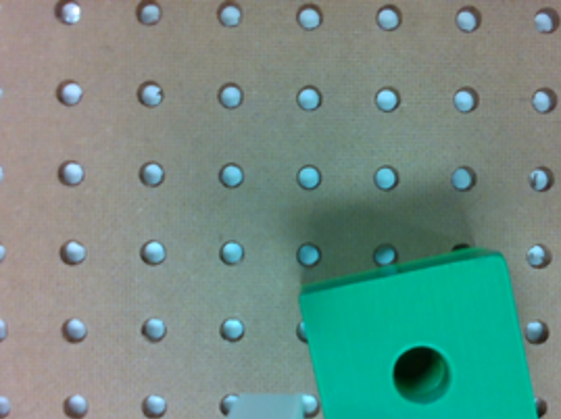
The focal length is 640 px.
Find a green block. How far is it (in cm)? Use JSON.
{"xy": [416, 342], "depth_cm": 18.1}
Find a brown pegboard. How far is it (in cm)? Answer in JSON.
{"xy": [349, 57], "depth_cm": 20.6}
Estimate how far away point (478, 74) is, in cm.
20.8
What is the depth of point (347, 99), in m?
0.21
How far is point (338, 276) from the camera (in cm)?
21.0
